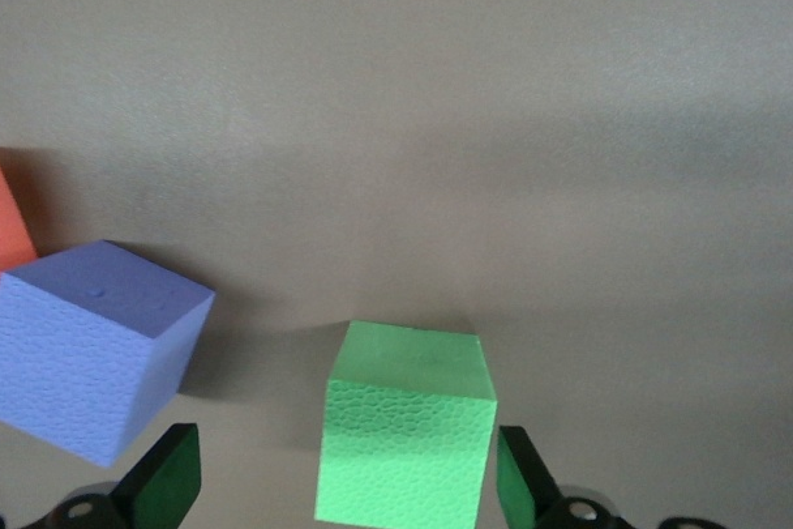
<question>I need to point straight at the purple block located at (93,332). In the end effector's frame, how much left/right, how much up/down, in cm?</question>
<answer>It's 9.4 centimeters left and 3.5 centimeters up.</answer>
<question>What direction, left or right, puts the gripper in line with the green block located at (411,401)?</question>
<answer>It's right for the green block located at (411,401).</answer>
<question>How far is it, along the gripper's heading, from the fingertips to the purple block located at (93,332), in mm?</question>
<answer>That'd be 21 millimeters.</answer>
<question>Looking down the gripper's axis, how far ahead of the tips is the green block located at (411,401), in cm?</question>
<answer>1.6 centimeters along the approach axis.</answer>
